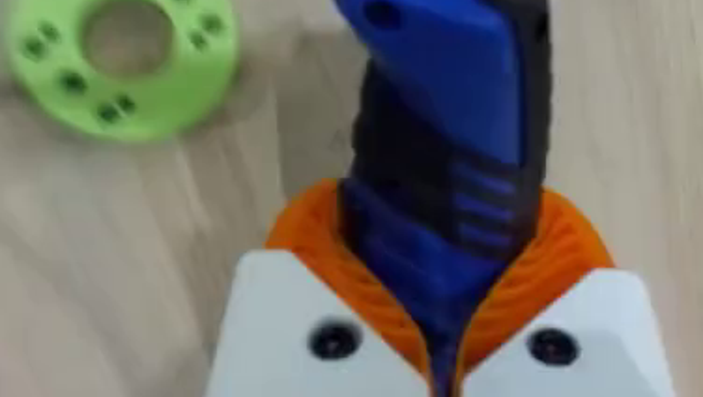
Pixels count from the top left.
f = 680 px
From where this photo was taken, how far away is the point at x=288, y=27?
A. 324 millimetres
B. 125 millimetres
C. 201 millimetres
A. 324 millimetres
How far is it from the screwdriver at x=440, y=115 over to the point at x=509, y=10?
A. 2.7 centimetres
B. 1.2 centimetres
A. 2.7 centimetres
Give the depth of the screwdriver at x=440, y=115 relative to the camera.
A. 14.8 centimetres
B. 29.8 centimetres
A. 14.8 centimetres
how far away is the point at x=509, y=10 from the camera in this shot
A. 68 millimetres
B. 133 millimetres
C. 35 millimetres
B. 133 millimetres
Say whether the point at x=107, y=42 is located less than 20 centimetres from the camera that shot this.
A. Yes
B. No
B. No
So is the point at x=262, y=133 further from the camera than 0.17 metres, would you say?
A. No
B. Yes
B. Yes
